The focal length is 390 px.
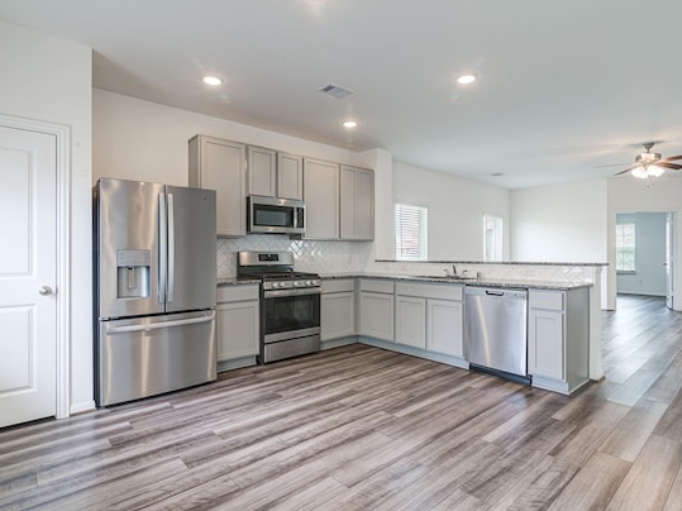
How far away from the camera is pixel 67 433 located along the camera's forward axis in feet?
8.52

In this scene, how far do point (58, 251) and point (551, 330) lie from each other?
12.9 feet

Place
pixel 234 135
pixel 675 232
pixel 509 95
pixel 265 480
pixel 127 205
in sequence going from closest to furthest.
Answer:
pixel 265 480
pixel 127 205
pixel 509 95
pixel 234 135
pixel 675 232

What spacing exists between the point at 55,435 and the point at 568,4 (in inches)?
166

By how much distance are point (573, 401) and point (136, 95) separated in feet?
15.6

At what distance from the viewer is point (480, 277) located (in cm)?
416

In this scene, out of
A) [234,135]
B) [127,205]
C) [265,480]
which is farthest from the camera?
[234,135]

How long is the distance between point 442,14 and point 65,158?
2799 millimetres

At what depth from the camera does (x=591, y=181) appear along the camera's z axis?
25.9 ft

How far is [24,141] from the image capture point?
2.70m

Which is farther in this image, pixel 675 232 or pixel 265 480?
pixel 675 232

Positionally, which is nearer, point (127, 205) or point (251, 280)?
point (127, 205)

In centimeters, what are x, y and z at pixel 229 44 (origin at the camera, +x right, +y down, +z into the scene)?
(-81, -153, 281)

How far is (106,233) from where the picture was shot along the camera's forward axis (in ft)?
9.72

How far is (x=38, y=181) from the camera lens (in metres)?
2.75

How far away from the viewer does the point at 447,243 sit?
7.51 meters

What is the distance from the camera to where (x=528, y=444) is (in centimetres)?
243

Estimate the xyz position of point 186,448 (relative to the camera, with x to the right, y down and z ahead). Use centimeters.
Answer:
(-95, 119, 240)

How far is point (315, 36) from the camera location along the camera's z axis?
2.67m

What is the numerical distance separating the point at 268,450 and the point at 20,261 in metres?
2.13

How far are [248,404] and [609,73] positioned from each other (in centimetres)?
402

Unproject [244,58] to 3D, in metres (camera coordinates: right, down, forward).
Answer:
(-0.75, -1.54, 3.01)

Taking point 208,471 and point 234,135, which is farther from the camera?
point 234,135
